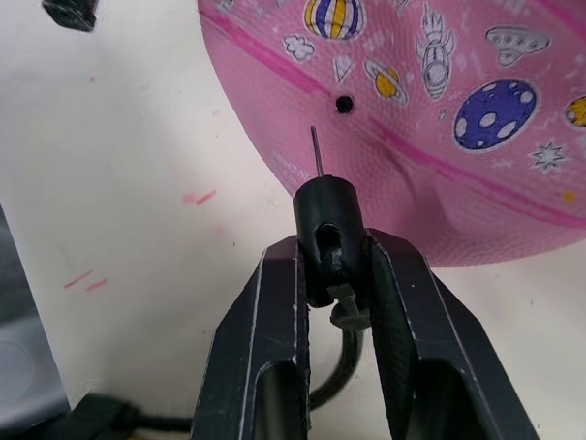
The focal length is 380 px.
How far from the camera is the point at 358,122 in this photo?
0.465 feet

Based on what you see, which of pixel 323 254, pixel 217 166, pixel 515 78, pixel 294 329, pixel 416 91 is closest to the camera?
pixel 294 329

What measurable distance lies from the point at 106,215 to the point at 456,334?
0.828 feet

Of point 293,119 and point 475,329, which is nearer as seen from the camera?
point 475,329

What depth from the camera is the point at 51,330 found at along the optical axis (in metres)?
0.246

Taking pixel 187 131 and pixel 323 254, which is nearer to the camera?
pixel 323 254

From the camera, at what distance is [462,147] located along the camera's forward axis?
12.4 cm

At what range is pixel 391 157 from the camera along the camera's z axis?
0.459ft

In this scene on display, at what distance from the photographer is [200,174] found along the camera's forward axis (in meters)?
0.250

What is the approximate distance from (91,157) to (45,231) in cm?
6.2

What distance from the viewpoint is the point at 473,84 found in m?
0.121

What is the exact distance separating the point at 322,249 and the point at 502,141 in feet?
0.233

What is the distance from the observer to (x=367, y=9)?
0.132 meters

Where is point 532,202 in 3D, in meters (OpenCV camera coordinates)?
(0.072, -0.005, 0.113)

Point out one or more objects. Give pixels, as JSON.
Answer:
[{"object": "needle", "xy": [317, 151]}]

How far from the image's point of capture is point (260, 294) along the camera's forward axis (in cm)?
7.2

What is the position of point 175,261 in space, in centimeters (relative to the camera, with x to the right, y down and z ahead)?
(-7.4, 2.6, 24.1)

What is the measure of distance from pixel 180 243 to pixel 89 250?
0.068m
